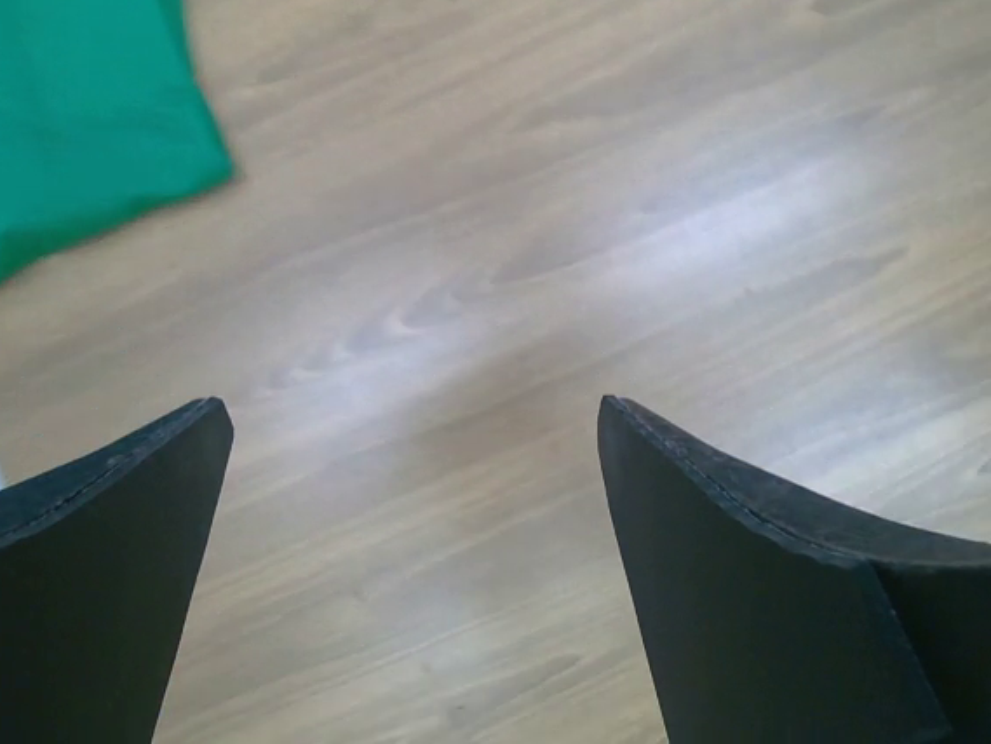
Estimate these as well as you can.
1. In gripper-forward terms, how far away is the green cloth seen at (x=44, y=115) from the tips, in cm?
27.2 cm
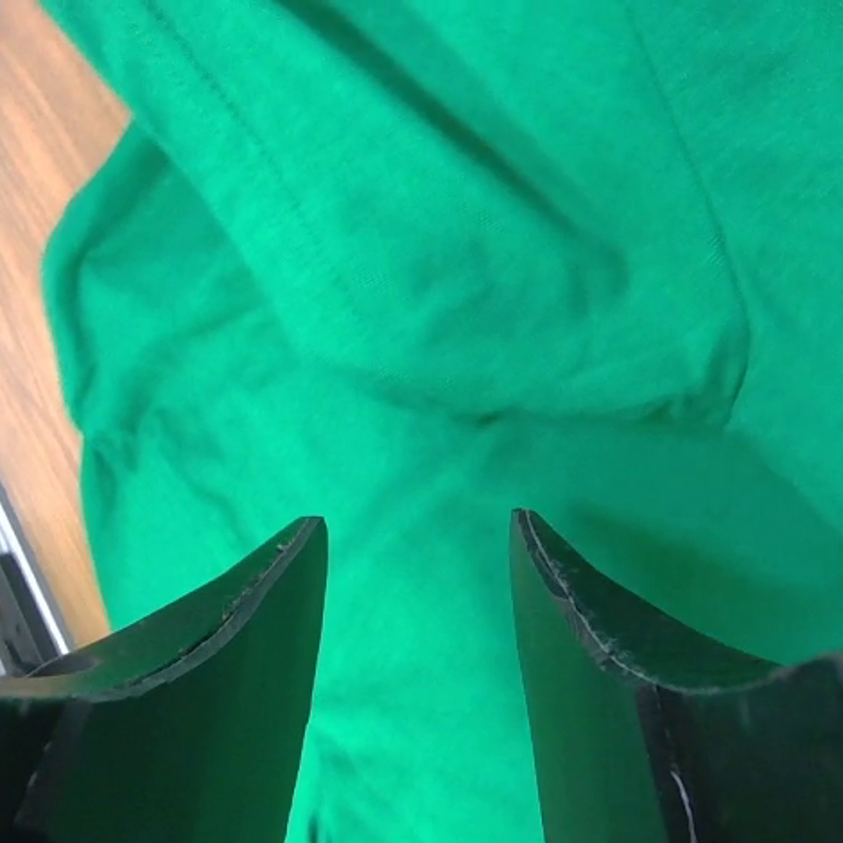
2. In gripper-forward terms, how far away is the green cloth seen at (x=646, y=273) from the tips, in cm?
2.8 cm
